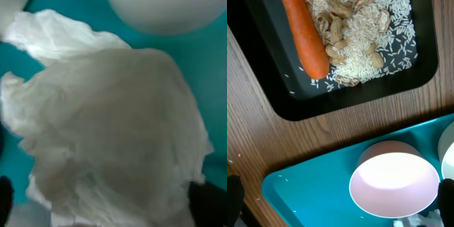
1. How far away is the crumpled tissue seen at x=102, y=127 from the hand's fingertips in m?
0.036 metres
